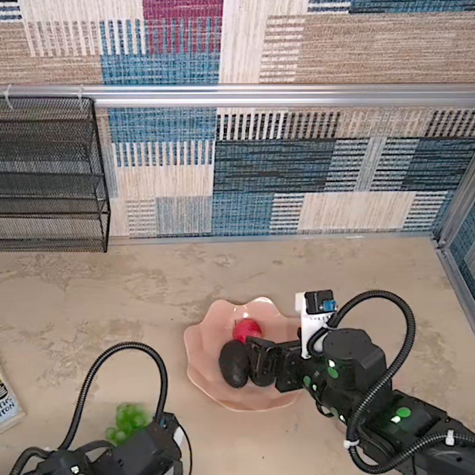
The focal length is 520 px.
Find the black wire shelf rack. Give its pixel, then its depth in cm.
(3, 174), 112.9 cm
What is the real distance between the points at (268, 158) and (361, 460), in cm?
69.8
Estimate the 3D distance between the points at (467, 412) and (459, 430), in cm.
45.6
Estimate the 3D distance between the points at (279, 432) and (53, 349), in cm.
46.9
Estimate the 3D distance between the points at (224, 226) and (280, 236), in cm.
14.3
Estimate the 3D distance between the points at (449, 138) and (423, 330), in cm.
40.1
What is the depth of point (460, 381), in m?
0.991
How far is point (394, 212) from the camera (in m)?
1.233
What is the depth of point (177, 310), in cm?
112.6
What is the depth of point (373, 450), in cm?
59.8
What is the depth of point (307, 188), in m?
1.178
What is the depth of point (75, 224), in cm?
123.3
